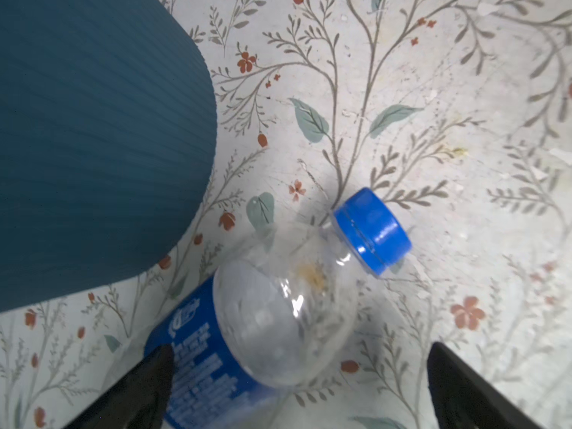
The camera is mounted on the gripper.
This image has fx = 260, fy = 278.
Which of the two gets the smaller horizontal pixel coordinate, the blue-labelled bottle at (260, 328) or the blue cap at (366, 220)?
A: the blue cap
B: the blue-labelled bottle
B
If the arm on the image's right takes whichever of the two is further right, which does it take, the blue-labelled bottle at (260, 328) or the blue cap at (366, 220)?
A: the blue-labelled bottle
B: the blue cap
B
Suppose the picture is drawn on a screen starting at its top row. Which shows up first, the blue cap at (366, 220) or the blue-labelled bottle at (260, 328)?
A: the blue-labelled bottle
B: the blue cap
B
